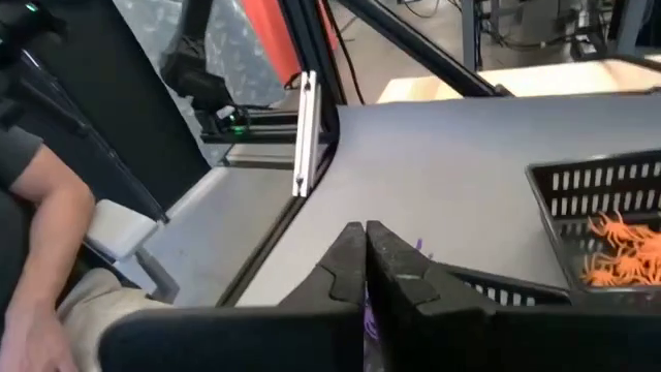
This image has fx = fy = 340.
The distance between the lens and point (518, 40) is 71.1 in.
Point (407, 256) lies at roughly 3.1 in from the camera.
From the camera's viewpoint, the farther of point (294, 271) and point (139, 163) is point (139, 163).
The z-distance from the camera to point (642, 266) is 8.3 in.
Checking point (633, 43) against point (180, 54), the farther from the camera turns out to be point (633, 43).
